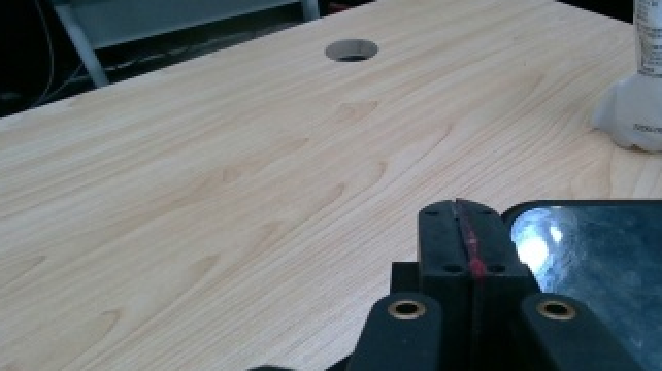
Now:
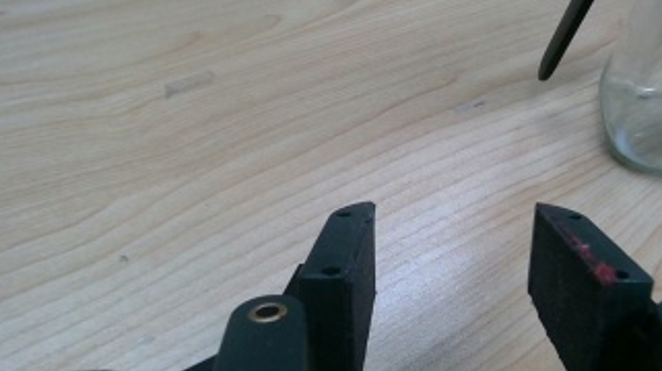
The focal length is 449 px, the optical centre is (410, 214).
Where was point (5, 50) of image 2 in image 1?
out of view
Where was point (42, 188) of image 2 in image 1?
out of view
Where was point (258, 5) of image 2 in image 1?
[99, 295]
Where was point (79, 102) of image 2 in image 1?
out of view
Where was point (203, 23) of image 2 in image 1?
[23, 345]
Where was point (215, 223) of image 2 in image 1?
out of view
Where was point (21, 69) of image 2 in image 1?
out of view
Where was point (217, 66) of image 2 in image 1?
out of view
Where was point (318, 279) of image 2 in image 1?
on the gripper
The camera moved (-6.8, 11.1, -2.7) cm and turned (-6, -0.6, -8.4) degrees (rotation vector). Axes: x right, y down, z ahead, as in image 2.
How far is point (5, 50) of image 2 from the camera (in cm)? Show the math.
Same point in image 1: out of view, so can't triangulate
Depth by eye ≈ 20.1 cm
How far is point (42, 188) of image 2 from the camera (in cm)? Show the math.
Same point in image 1: out of view, so can't triangulate
Depth by eye ≈ 15.5 cm
